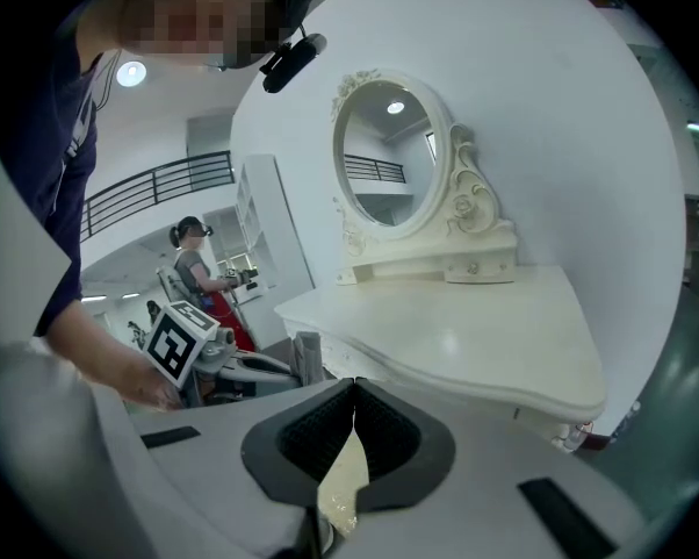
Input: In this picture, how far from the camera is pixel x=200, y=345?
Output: approximately 14.1 centimeters
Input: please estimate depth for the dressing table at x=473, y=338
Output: approximately 20.0 centimeters
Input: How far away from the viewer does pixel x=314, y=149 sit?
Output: approximately 85.4 centimeters
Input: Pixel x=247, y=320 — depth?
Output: approximately 119.2 centimeters
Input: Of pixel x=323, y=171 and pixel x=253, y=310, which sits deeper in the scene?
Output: pixel x=253, y=310
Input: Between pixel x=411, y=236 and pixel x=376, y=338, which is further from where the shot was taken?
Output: pixel x=411, y=236
